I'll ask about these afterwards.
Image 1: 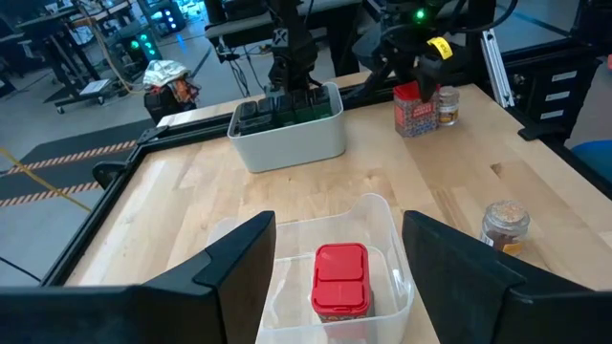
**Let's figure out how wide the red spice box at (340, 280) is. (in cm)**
about 4.8 centimetres

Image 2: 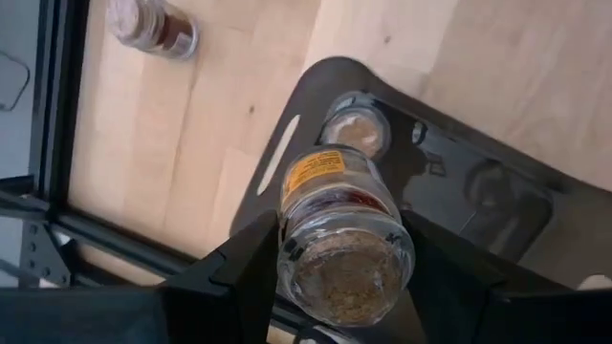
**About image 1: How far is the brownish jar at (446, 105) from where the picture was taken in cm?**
about 51.6 centimetres

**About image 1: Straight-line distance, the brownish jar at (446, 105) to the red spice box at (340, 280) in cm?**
about 38.7 centimetres

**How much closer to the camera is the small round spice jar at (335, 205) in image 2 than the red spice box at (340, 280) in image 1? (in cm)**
17.6 centimetres

